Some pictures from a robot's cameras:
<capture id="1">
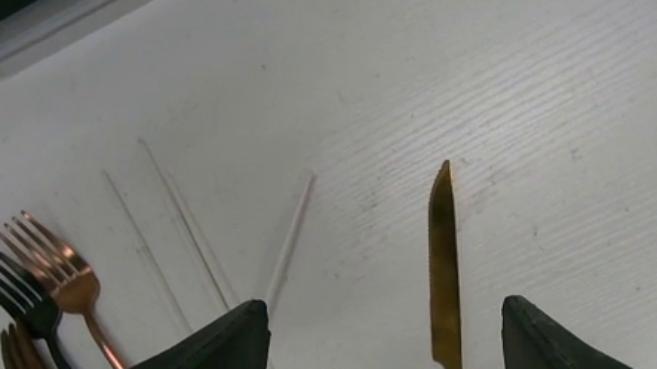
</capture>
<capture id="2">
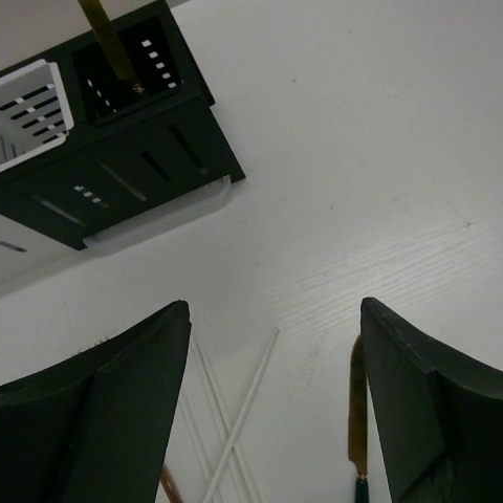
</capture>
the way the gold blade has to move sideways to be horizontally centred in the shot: left.
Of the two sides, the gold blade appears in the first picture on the right.
